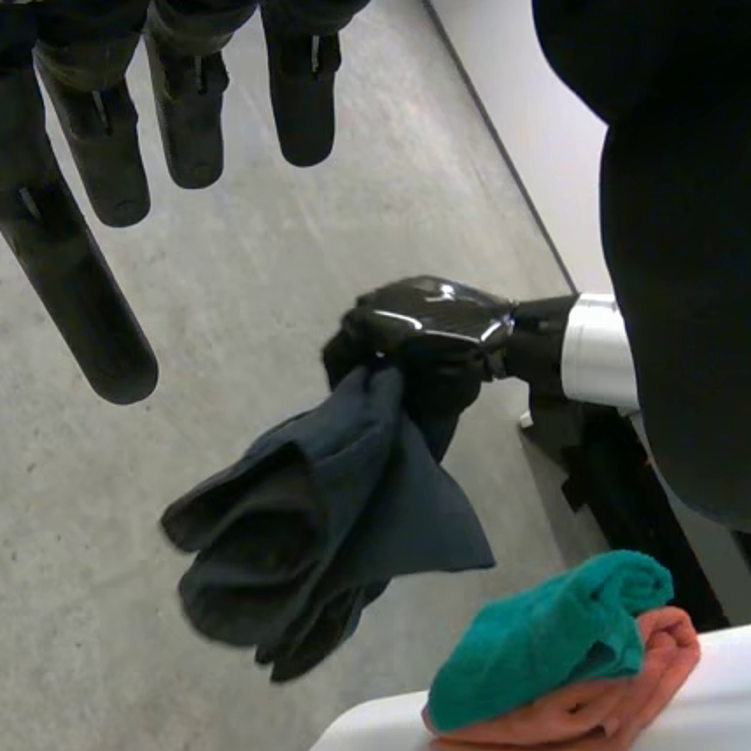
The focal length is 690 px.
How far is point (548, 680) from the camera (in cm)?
54.8
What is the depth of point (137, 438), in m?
0.826
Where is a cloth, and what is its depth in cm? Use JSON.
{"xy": [562, 631], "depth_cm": 54.6}
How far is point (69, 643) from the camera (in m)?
0.670
